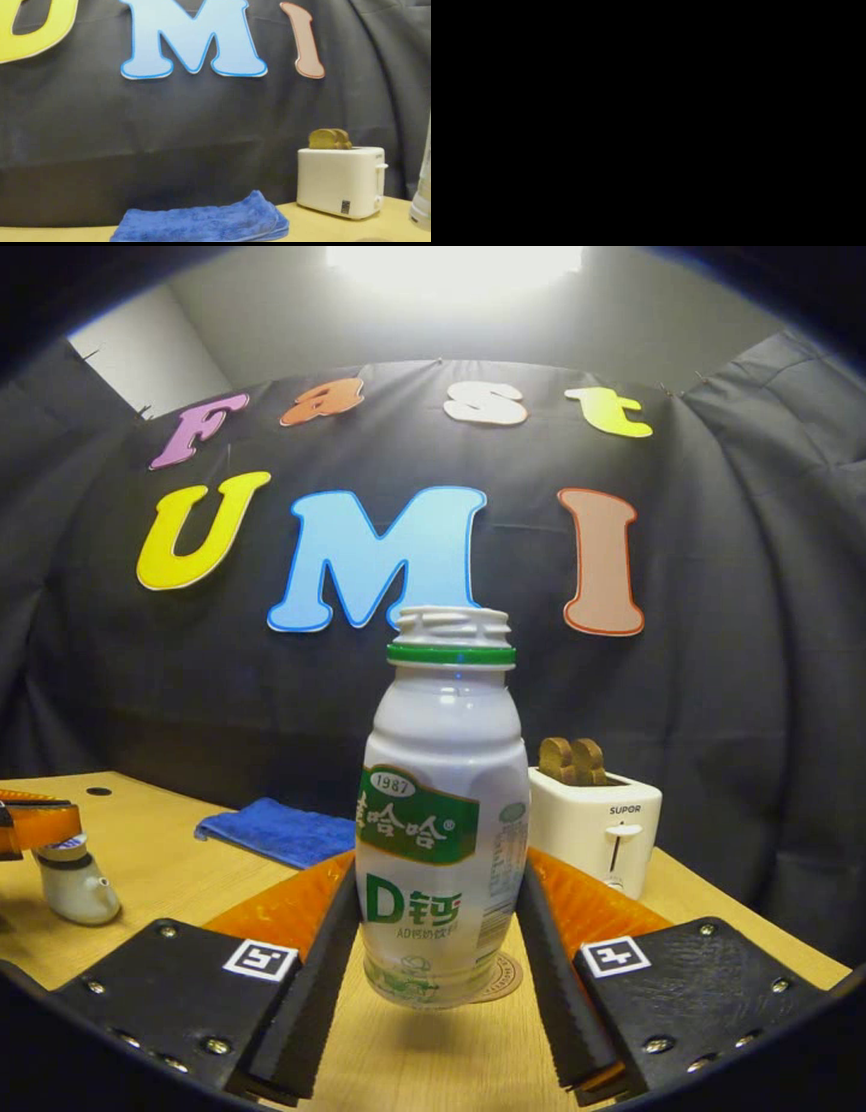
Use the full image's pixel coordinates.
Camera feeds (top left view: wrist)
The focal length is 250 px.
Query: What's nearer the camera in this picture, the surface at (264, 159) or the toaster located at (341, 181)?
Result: the toaster located at (341, 181)
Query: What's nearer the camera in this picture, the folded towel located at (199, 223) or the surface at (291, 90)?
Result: the folded towel located at (199, 223)
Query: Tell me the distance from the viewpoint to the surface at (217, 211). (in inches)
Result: 20.1 in
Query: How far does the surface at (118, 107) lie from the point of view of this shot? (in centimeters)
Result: 50.7 cm
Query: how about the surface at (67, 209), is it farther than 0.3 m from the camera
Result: yes
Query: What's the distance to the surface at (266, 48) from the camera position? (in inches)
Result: 26.6 in
